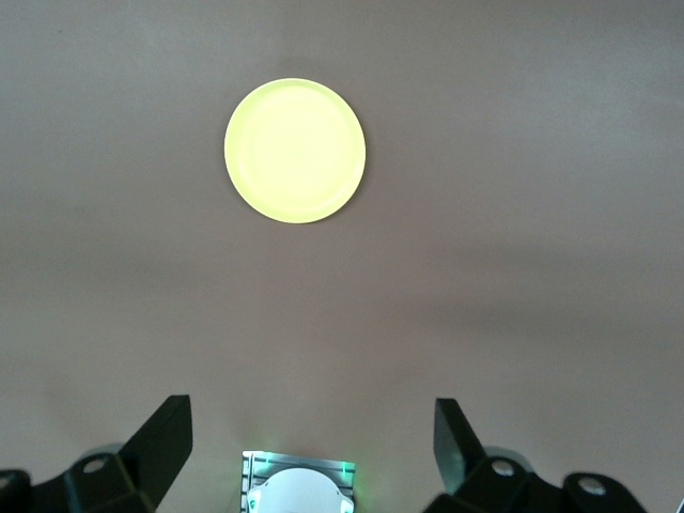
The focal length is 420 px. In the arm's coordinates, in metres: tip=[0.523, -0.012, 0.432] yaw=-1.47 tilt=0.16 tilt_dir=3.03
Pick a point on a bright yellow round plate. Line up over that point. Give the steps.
Bright yellow round plate: pixel (295, 146)
Where the gripper would land: (344, 216)
Error right in the image ≈ -0.065 m
Error up in the image ≈ 0.095 m
Image right, in the arm's axes = (cos(yaw), sin(yaw)) = (cos(-1.47), sin(-1.47)) = (0.101, -0.995)
Image up, in the arm's axes = (-sin(yaw), cos(yaw)) = (0.995, 0.101)
Move = error right × image right + error up × image up = -0.065 × (0.101, -0.995) + 0.095 × (0.995, 0.101) = (0.088, 0.074) m
Goal = tip + move = (0.523, -0.012) + (0.088, 0.074) = (0.611, 0.062) m
Distance to move = √(0.088² + 0.074²) = 0.115 m
Lined up to begin with (within 0.02 m)? 0.115 ≥ 0.02, so no
